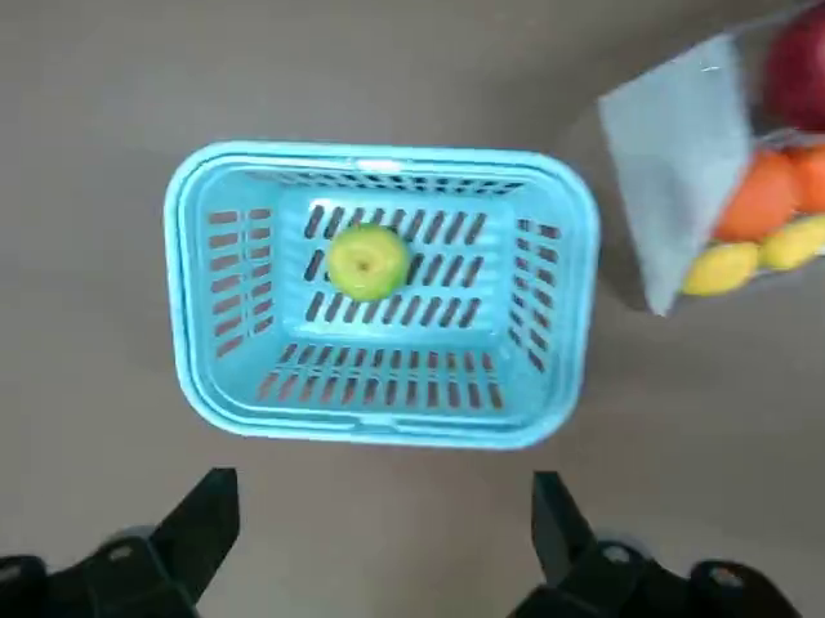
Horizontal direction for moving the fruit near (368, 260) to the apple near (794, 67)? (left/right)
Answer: Right
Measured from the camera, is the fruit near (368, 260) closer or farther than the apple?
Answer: Farther
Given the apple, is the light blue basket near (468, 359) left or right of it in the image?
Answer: Left
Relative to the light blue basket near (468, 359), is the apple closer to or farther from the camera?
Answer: Closer
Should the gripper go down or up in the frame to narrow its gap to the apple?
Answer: Up
